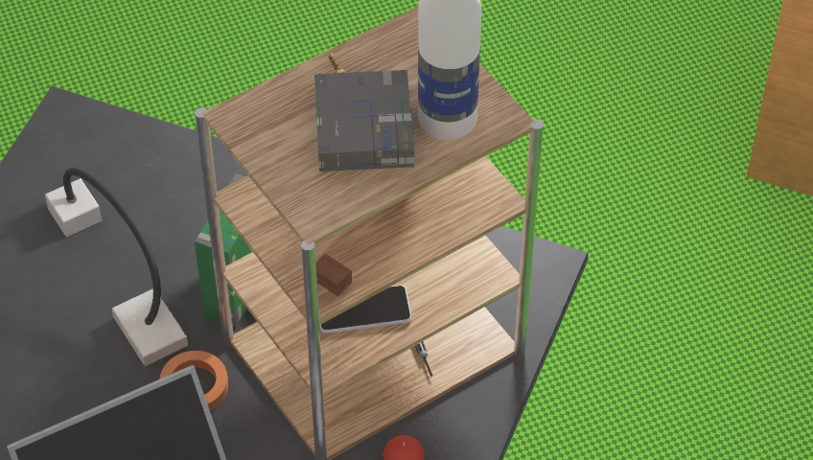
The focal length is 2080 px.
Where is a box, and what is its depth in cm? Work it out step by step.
Position in the image: (363, 121)
Edge pixels: (317, 122), (410, 118)
Apparent size = √((410 − 317)² + (122 − 118)²) = 93 px
Actual size ≈ 13.5 cm
Depth = focal length × actual size / apparent size = 2080 × 13.5 / 93 = 301.9 cm
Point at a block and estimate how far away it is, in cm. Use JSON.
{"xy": [333, 274], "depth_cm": 311.2}
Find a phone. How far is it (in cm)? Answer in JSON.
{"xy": [373, 311], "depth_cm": 333.5}
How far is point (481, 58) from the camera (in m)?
5.101
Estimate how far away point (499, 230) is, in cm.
370.6
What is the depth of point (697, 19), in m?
5.181
